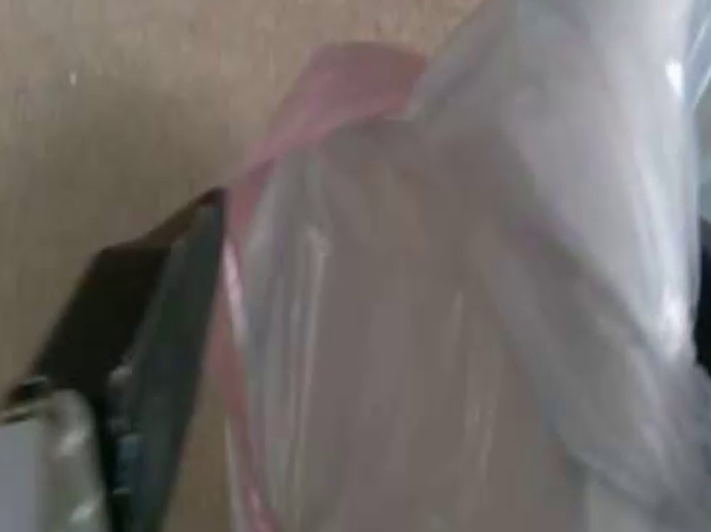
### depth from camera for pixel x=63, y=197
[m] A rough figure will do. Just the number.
0.33

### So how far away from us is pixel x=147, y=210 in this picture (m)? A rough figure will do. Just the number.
0.35

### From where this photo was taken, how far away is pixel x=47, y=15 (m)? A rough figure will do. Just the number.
0.35

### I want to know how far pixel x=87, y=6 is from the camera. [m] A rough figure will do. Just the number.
0.36

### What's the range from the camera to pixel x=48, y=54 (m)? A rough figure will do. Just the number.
0.35

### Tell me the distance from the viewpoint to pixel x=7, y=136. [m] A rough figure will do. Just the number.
0.33

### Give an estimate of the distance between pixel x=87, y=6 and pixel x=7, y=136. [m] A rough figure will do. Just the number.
0.07

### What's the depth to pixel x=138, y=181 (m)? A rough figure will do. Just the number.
0.35

